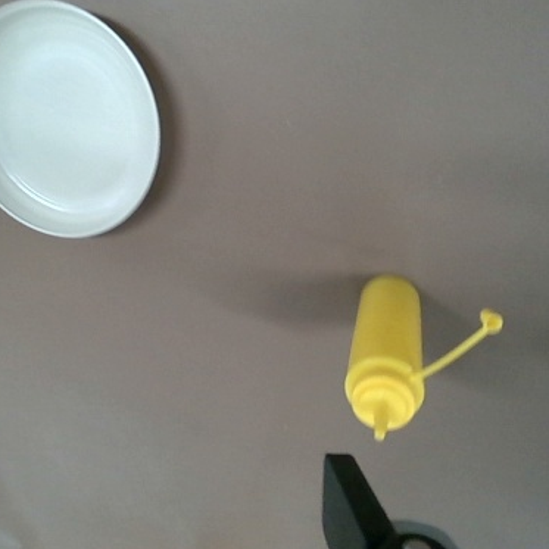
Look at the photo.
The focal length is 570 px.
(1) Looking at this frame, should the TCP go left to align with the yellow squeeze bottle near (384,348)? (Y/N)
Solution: N
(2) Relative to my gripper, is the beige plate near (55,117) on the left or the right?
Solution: left
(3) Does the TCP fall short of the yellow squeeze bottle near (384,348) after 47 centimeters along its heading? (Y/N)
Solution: N
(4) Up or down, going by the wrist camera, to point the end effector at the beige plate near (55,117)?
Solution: up
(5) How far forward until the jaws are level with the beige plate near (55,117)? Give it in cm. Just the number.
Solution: 36.0
